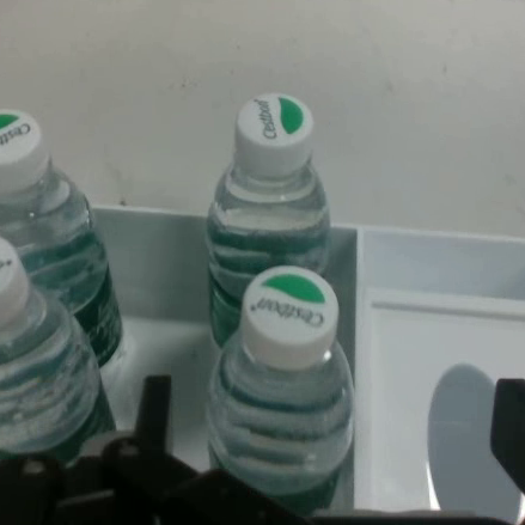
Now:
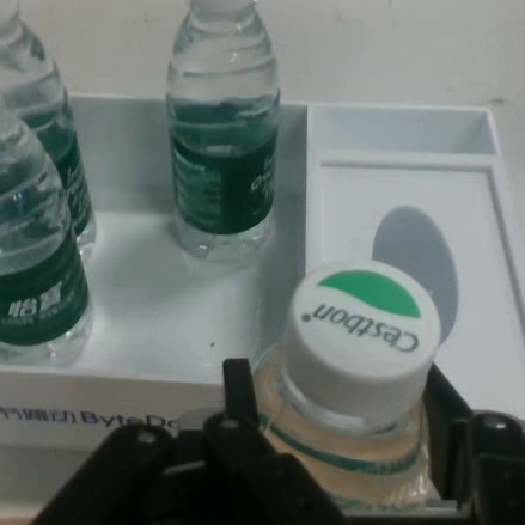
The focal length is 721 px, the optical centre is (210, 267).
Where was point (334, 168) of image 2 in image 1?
[386, 309]
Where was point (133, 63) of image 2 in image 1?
[168, 138]
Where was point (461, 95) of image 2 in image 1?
[519, 186]
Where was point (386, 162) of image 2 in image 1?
[444, 306]
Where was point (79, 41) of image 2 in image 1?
[112, 109]
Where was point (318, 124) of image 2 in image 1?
[369, 248]
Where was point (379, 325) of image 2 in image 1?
out of view
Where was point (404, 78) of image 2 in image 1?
[458, 164]
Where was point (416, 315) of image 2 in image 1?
out of view
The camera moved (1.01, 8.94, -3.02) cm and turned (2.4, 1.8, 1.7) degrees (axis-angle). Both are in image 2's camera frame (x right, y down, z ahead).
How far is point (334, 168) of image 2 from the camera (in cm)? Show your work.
Same point in image 1: (386, 309)
Lens distortion: small
With the camera's turn undone = (386, 309) rotated by (-2.4, -1.8, -1.7) degrees = (364, 334)
Shift in y = 334 − 168 = 166 px
Pixels from centre = 334 − 267 = 67 px
Depth = (focal length × move down − pixels from centre × move ahead) / shift = (721 × 8.94 − 67 × (-3.02)) / 166 = (6445.74 − (-202.34)) / 166 = 6648.08 / 166 = 40.0 cm
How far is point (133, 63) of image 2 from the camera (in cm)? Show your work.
Same point in image 1: (168, 138)
Lens distortion: small
With the camera's turn undone = (168, 138) rotated by (-2.4, -1.8, -1.7) degrees = (142, 170)
Shift in y = 170 − 63 = 107 px
Pixels from centre = 170 − 267 = -97 px
Depth = (focal length × move down − pixels from centre × move ahead) / shift = (721 × 8.94 − (-97) × (-3.02)) / 107 = (6445.74 − 292.94) / 107 = 6152.8 / 107 = 57.5 cm
